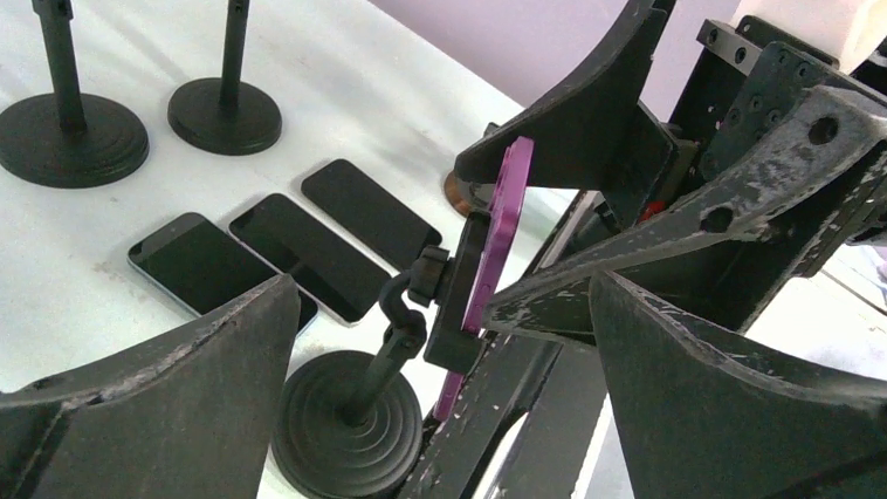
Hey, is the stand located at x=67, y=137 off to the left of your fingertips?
yes

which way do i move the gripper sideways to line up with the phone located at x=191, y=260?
left

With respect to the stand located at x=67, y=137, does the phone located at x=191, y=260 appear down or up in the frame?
down

